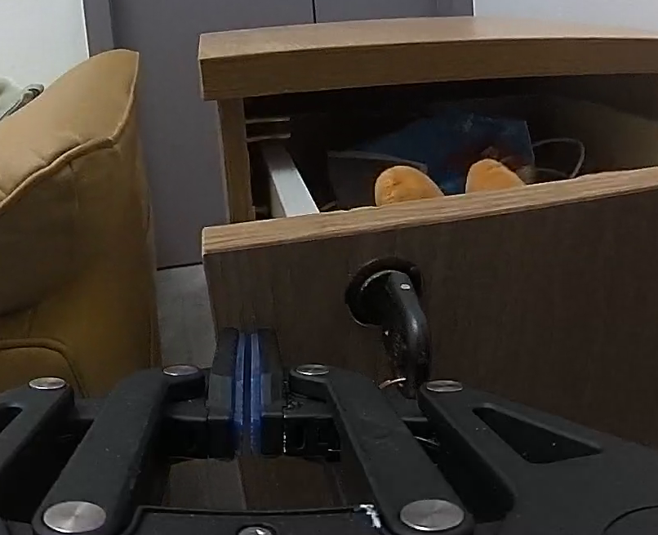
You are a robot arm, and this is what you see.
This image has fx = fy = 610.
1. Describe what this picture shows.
A black robot gripper with blue pads is in front of a partly open wooden drawer holding some items, with a tan padded seat to the left.
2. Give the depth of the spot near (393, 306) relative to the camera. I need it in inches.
6.1 inches.
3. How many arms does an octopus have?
An octopus has eight arms.
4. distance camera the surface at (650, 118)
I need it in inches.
17.7 inches.
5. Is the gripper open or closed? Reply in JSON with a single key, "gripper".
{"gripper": "closed"}
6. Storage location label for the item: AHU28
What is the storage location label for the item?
The storage location label is AHU28.
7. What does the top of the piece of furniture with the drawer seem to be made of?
It seems to be made of wood or a wood-look board.
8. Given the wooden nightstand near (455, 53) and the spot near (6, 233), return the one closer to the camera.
The spot near (6, 233).
